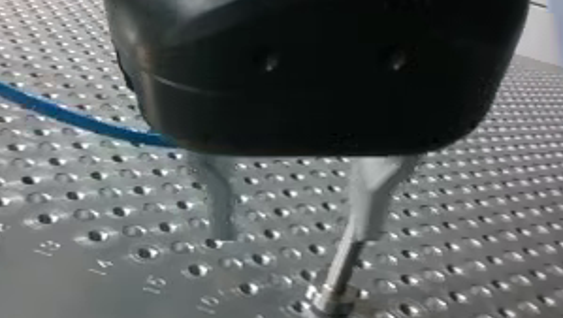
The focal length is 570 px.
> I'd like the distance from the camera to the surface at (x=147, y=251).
approximately 8.3 in
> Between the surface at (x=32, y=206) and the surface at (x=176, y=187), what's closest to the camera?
the surface at (x=32, y=206)
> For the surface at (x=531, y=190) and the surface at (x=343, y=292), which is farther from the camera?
the surface at (x=531, y=190)
